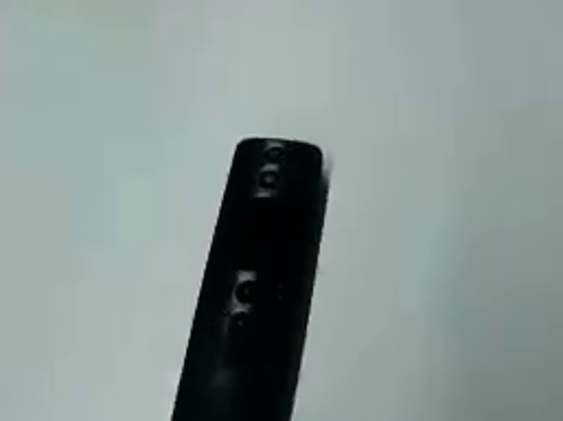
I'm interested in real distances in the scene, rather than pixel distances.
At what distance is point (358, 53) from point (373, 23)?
2.7 centimetres

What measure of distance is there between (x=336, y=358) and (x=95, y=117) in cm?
16.4

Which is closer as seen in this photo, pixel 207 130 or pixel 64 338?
pixel 64 338

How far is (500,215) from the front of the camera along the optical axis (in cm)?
18.5

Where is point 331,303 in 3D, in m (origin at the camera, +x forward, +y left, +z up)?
(0.175, -0.020, -0.036)

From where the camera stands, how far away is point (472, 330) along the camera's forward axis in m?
0.166

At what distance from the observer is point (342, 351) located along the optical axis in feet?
0.547

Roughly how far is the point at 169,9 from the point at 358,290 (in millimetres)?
193

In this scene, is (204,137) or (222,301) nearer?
(222,301)

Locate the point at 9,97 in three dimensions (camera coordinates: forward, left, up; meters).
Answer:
(0.233, 0.159, 0.068)

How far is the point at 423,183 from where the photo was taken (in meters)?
0.194

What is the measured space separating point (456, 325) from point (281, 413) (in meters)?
0.075

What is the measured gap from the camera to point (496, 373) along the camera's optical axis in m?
0.158

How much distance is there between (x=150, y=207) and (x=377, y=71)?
129 millimetres

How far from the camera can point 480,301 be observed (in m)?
0.171

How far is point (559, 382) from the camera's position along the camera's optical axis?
0.505ft

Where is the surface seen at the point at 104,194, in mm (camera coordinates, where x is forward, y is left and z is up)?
(201, 81, 8)

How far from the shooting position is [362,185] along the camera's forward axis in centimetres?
19.5

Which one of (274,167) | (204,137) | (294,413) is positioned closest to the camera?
(294,413)

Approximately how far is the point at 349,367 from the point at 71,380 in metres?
0.112

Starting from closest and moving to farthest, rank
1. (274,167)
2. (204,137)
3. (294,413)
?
(294,413)
(274,167)
(204,137)

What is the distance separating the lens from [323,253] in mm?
183

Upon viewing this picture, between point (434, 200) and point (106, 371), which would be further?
point (434, 200)
